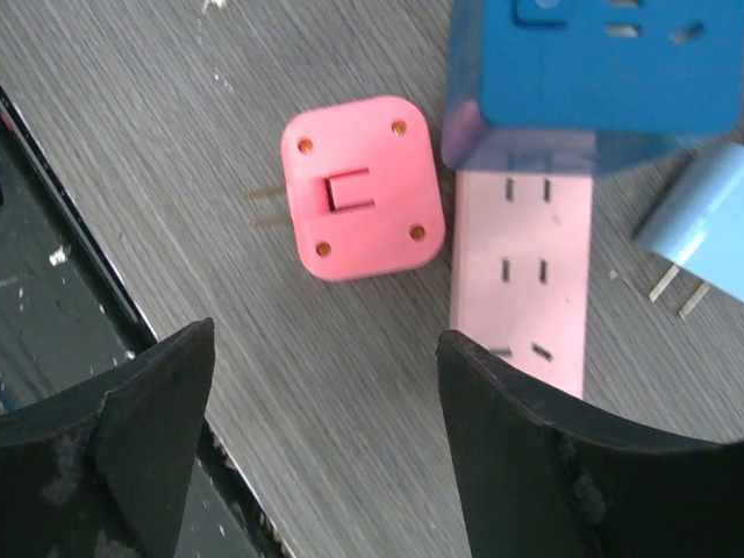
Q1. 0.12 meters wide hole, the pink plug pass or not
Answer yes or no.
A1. yes

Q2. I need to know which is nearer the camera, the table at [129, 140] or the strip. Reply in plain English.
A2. The strip, it seems.

